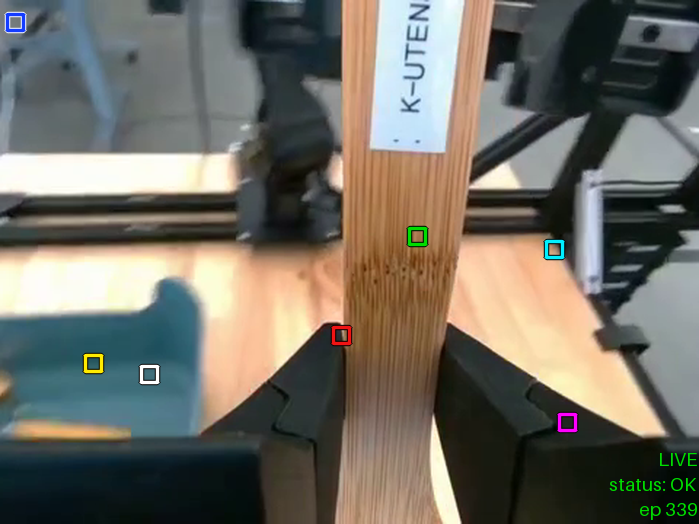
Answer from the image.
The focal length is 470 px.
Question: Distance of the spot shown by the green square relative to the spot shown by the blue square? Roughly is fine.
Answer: About 3404 mm

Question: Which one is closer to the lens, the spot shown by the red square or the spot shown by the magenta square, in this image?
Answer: The spot shown by the magenta square

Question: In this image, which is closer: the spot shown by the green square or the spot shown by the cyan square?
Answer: The spot shown by the green square

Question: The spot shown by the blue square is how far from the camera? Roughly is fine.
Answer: About 2592 mm

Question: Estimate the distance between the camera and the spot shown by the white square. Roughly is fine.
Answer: About 444 mm

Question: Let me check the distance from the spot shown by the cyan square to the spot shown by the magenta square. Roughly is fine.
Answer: About 630 mm

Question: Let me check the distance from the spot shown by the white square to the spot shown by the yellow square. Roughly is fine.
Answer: About 51 mm

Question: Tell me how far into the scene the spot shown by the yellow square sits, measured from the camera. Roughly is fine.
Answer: About 435 mm

